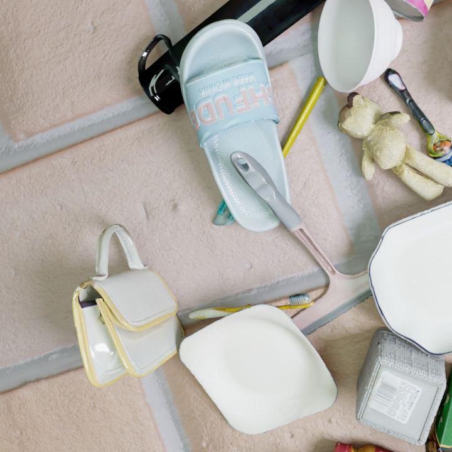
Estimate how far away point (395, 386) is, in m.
0.609
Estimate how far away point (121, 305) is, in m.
0.650
